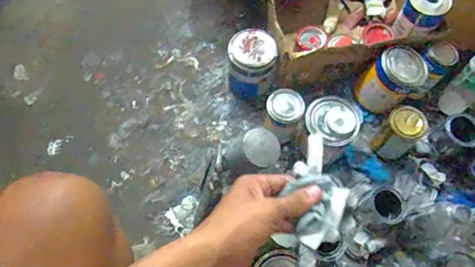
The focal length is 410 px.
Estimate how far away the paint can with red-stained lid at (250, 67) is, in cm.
90.9
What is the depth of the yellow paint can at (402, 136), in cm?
85.4
